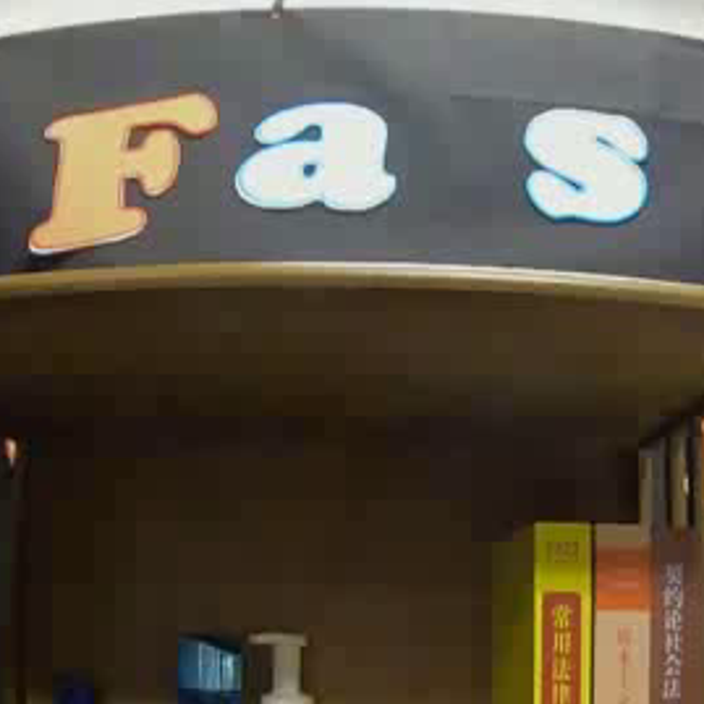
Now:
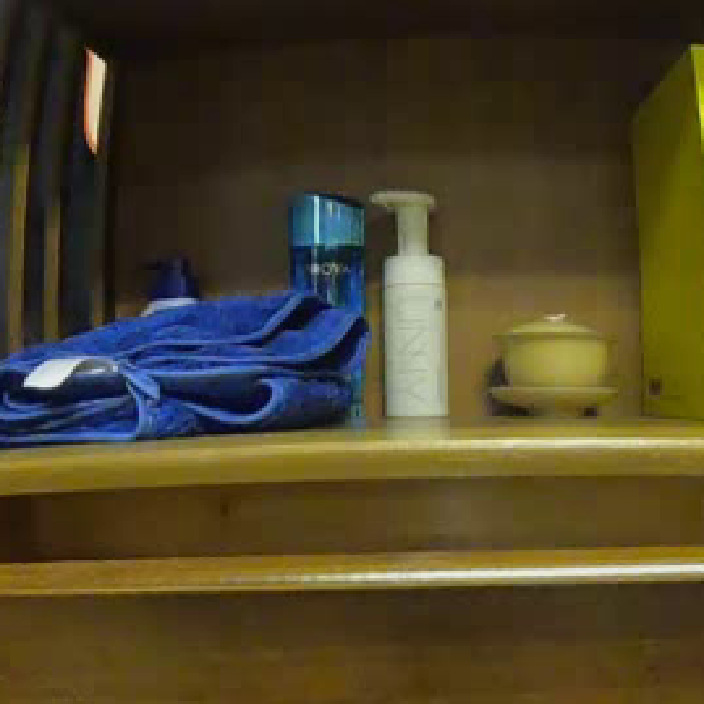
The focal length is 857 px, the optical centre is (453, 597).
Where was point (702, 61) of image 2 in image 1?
[545, 539]
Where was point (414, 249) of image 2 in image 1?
[287, 689]
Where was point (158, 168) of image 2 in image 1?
[61, 568]
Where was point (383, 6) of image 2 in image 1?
[268, 424]
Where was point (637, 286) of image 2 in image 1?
out of view
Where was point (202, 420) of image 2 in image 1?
out of view
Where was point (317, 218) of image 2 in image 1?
[200, 662]
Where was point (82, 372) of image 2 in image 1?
out of view
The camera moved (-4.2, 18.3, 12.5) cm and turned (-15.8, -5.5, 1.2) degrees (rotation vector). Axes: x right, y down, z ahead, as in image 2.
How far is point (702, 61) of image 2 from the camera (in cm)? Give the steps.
Match in image 1: (545, 539)
Lens distortion: too large to triangulate
Depth ≈ 42.3 cm
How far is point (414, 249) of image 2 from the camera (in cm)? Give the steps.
Match in image 1: (287, 689)
Lens distortion: too large to triangulate
Depth ≈ 58.3 cm
